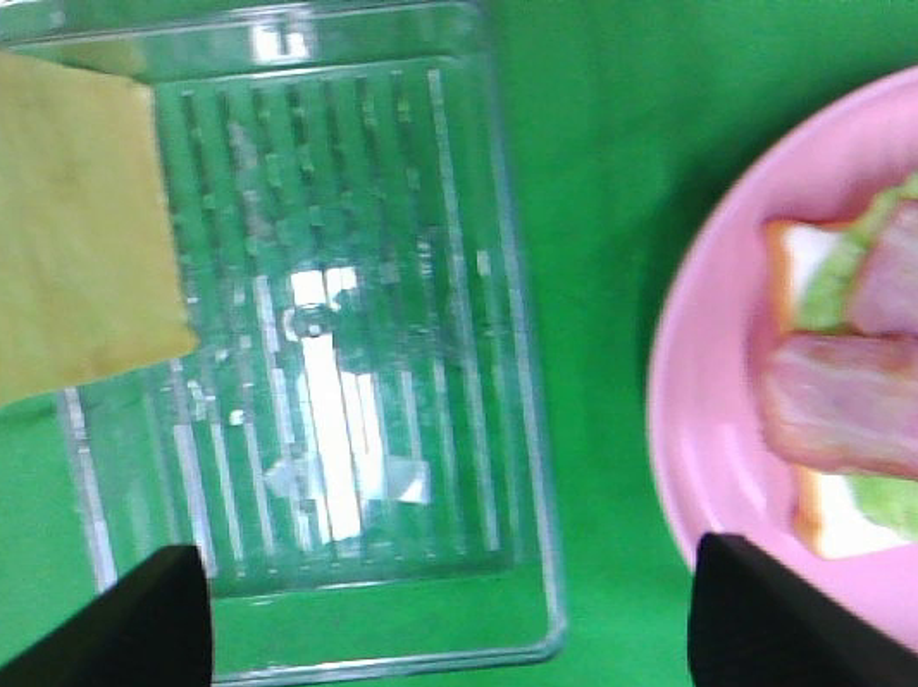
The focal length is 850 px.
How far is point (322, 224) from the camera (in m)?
0.276
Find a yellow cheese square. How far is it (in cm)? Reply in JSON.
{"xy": [33, 154], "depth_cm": 22.7}
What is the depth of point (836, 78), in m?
0.270
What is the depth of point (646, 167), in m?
0.274
